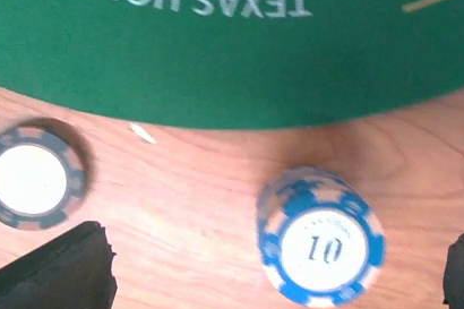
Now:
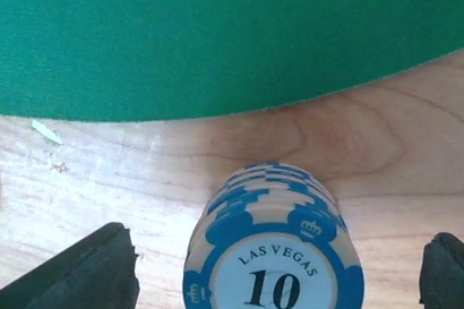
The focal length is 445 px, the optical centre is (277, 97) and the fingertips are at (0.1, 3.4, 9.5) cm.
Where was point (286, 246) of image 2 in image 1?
[337, 219]
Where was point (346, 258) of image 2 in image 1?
[375, 229]
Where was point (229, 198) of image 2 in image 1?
[291, 185]
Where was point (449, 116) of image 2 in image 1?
[439, 140]
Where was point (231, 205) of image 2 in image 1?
[296, 189]
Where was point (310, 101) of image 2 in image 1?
[343, 123]
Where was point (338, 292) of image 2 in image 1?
[369, 253]
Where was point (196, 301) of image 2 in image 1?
[270, 255]
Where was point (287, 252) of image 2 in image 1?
[336, 224]
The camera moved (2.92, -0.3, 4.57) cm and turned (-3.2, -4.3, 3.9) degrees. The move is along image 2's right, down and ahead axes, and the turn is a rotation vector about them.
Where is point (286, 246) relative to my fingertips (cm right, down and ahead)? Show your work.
Match in image 1: (337, 219)
Lens distortion: small
Without the rotation = (337, 219) rotated by (3.2, 4.3, -3.9) degrees = (378, 189)
Disparity in x = 378 − 286 = 92 px
Pixels from centre = 378 − 277 = 101 px
Depth = (focal length × move right − pixels from centre × move ahead) ÷ disparity = (445 × 2.92 − 101 × 4.57) ÷ 92 = (1299.4 − 461.57) ÷ 92 = 837.83 ÷ 92 = 9.1 cm
Right of the camera = (x − centre x) × depth ÷ focal length = (286 − 277) × 9.1 ÷ 445 = 0.2 cm
Down from the camera = (y − centre y) × depth ÷ focal length = (246 − 97) × 9.1 ÷ 445 = 3.0 cm
Offset = (right, down, depth) − fingertips = (0.2, 3.0, 9.1) − (0.1, 3.4, 9.5) = (0.1, -0.4, -0.4) cm
Is that point where the fingertips would close? yes
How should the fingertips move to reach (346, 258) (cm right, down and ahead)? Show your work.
Match in image 1: (375, 229)
Lens distortion: small
Without the rotation = (375, 229) rotated by (3.2, 4.3, -3.9) degrees = (417, 197)
Disparity in x = 417 − 346 = 71 px
Pixels from centre = 417 − 277 = 140 px
Depth = (focal length × move right − pixels from centre × move ahead) ÷ disparity = (445 × 2.92 − 140 × 4.57) ÷ 71 = (1299.4 − 639.8) ÷ 71 = 659.6 ÷ 71 = 9.3 cm
Right of the camera = (x − centre x) × depth ÷ focal length = (346 − 277) × 9.3 ÷ 445 = 1.4 cm
Down from the camera = (y − centre y) × depth ÷ focal length = (258 − 97) × 9.3 ÷ 445 = 3.4 cm
Offset = (right, down, depth) − fingertips = (1.4, 3.4, 9.3) − (0.1, 3.4, 9.5) = (1.3, 0.0, -0.2) cm
Is that point where the fingertips would close? yes
